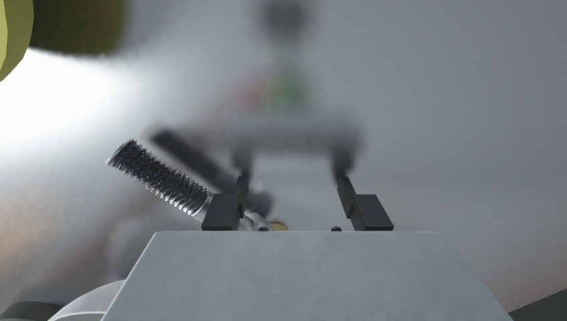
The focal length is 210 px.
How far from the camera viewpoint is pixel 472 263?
0.201m

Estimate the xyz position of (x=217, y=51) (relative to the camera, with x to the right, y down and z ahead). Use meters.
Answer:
(-0.033, -0.054, 0.104)

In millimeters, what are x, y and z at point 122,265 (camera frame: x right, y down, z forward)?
(-156, 101, 204)

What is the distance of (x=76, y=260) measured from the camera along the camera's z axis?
0.200 m

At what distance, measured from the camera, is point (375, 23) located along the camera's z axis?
98 millimetres

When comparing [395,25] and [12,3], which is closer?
[12,3]

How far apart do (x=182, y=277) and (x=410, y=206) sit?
15.9 cm

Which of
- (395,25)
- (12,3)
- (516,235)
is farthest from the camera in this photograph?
(516,235)

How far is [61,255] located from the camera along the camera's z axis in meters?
0.195

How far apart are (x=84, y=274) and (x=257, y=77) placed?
10.48 inches

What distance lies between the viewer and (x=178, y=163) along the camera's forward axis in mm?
140

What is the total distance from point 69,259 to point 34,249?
0.091 ft

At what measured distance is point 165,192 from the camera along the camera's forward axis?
0.123 metres

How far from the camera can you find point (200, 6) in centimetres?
9.5

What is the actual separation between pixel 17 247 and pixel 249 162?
9.25 inches

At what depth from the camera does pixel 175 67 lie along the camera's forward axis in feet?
0.355

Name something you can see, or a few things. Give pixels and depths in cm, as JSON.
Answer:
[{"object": "bolt", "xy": [172, 184], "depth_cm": 12.4}]
